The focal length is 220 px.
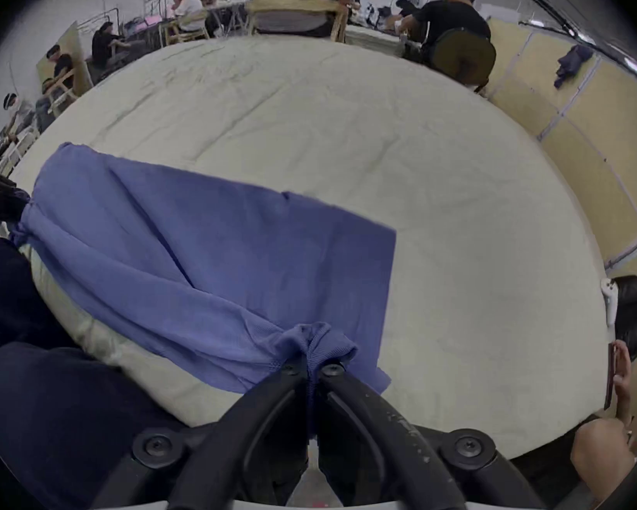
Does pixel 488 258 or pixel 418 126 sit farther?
pixel 418 126

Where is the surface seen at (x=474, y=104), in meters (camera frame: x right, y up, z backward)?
(0.497, 0.484, -0.475)

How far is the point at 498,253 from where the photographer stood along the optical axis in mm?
182

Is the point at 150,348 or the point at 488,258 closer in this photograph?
the point at 150,348

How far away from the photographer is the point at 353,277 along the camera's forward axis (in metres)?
0.15

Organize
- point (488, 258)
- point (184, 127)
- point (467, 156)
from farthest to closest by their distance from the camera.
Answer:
point (467, 156), point (184, 127), point (488, 258)

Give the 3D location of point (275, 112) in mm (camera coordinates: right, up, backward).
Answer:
(-55, 183, -240)

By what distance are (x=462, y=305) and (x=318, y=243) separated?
0.415ft

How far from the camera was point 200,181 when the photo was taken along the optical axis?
0.17 m

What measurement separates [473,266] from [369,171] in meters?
0.13

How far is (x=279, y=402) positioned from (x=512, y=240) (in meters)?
0.29

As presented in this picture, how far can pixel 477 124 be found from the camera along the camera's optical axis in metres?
0.36

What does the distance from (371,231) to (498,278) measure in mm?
142

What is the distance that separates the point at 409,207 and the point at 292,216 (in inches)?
4.20

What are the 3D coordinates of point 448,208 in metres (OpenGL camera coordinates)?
(0.133, 0.048, -0.197)

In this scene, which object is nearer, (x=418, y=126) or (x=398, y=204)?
(x=398, y=204)

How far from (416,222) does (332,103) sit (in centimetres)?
21.9

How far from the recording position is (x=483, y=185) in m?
0.23

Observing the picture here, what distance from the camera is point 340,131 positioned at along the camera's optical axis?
231mm

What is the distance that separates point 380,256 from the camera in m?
0.16

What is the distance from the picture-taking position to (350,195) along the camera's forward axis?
18.0 cm

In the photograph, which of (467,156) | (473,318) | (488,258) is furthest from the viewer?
(467,156)

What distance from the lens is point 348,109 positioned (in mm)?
264
